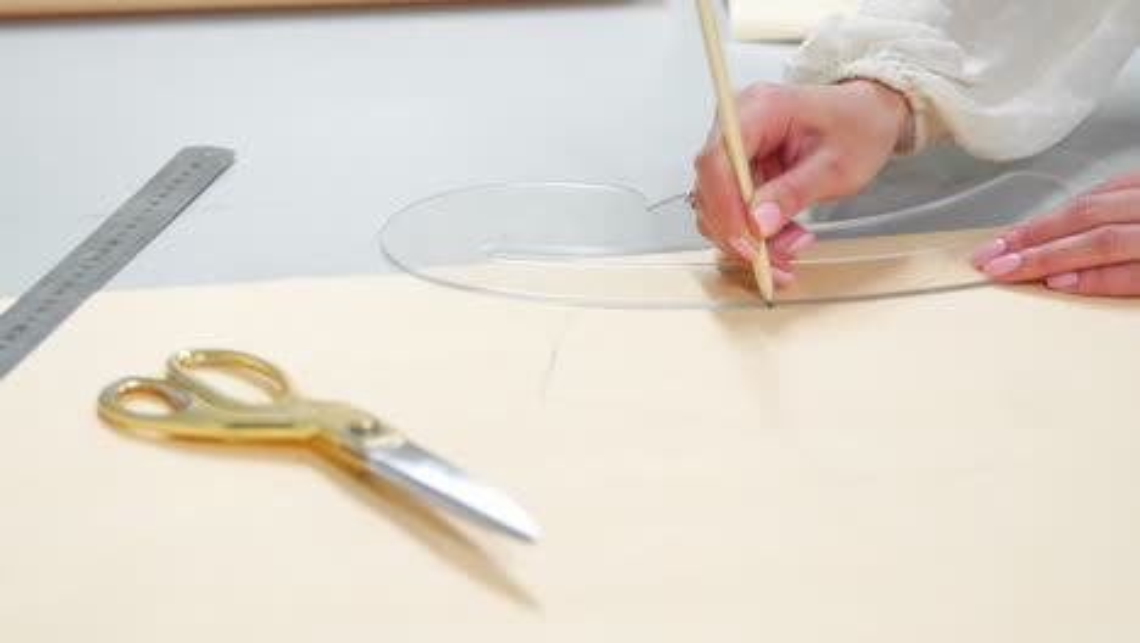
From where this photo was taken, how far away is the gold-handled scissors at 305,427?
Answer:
Around 29.8 in.
